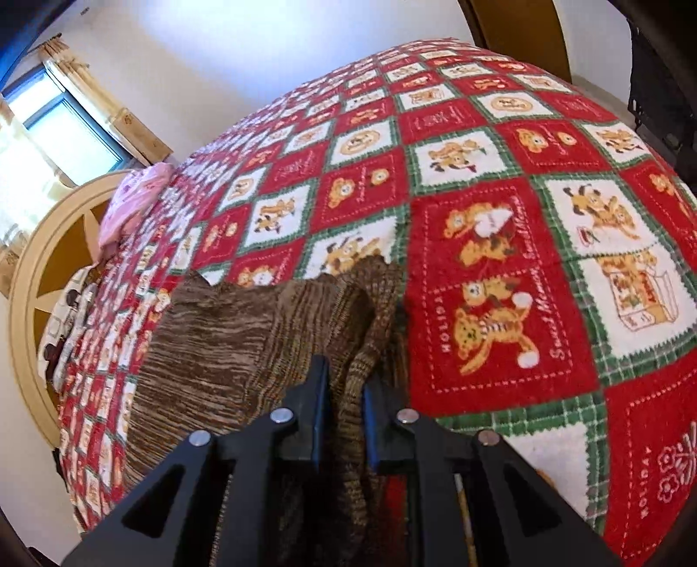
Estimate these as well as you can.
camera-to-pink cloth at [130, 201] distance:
984 mm
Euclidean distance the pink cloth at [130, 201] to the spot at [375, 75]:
1274 mm
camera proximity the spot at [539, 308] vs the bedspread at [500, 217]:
the spot at [539, 308]
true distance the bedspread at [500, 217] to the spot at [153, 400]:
272 mm
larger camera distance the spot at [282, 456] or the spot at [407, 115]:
the spot at [407, 115]
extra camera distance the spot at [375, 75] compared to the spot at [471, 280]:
310 mm
